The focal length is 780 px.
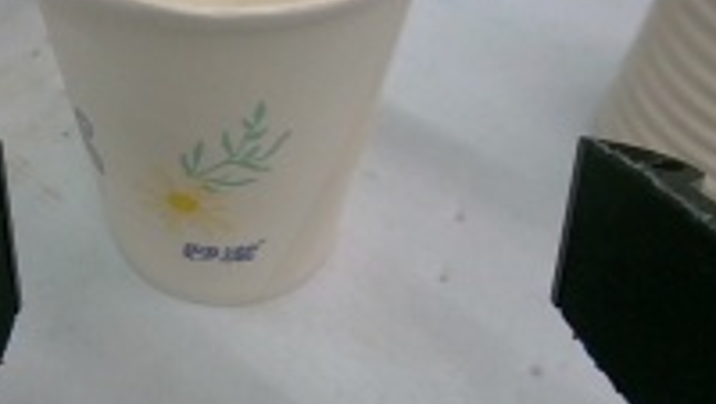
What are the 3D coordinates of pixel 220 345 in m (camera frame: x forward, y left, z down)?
(0.158, 0.029, 0.030)

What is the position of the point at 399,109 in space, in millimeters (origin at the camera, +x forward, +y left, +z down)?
(215, -10, -25)

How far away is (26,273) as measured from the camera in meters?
0.163

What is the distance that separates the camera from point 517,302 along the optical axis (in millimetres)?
176

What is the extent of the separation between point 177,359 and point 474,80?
120mm

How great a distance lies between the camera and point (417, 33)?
240 millimetres

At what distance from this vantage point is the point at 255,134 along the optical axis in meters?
0.126

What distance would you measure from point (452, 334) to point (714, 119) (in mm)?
71

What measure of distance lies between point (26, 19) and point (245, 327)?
127 millimetres

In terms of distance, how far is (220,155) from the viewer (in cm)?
12.8

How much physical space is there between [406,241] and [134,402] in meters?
0.072

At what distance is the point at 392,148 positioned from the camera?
20.5 cm

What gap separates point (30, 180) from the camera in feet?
0.593

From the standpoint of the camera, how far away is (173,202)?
0.139 m

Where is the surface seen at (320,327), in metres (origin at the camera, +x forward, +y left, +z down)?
(0.164, 0.008, 0.026)

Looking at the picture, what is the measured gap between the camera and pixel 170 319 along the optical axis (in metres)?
0.160

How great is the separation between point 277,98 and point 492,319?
0.254 ft
